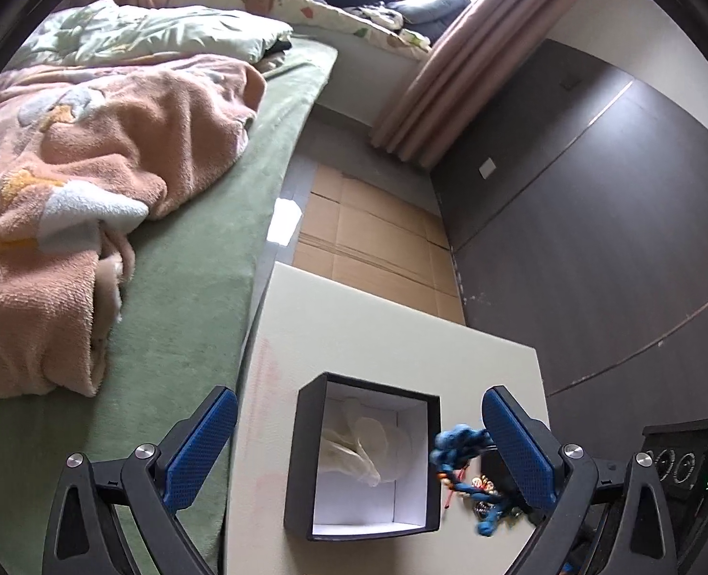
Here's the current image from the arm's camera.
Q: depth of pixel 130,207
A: 18.5 cm.
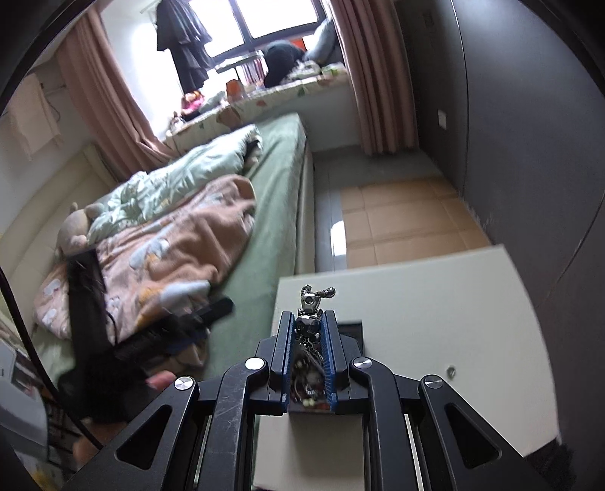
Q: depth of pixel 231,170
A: 71.6 cm.
